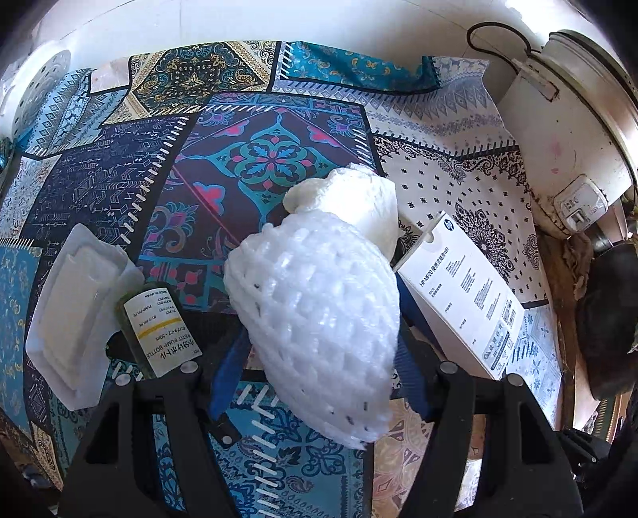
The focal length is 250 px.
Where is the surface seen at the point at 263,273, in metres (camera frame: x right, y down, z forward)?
(-0.020, 0.006, 0.087)

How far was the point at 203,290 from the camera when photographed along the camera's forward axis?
140mm

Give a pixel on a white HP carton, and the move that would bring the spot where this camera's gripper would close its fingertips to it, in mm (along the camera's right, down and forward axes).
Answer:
[462, 295], offset (92, -10, 7)

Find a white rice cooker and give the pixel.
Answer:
(570, 131)

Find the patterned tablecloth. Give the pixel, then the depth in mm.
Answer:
(239,159), 192 mm

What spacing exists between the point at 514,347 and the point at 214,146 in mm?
338

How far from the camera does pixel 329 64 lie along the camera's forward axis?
0.868ft

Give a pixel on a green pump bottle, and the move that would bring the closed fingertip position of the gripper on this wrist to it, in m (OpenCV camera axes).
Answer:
(159, 330), offset (-0.072, -0.002, -0.040)

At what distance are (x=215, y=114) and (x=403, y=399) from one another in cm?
31.2

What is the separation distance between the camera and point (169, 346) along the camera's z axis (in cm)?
8.9

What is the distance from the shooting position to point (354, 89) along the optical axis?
29.2 cm

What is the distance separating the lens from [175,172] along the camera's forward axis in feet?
0.57

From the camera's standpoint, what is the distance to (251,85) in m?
0.26

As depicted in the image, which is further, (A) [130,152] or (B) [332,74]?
(B) [332,74]

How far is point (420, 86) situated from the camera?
25.4 cm

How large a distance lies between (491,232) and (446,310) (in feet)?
0.50

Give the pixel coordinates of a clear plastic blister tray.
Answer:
(75, 314)

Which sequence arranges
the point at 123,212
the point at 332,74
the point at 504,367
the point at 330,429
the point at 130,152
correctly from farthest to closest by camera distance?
the point at 332,74, the point at 130,152, the point at 123,212, the point at 504,367, the point at 330,429

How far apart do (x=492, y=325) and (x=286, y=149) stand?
0.724 feet

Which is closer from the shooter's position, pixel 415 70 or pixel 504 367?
pixel 504 367

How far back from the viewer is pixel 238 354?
0.09 m

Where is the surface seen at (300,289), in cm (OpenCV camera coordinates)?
(-0.7, 1.1, 8.5)

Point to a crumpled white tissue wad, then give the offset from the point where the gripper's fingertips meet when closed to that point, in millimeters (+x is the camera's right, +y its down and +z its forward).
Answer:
(351, 199), offset (21, -73, 28)
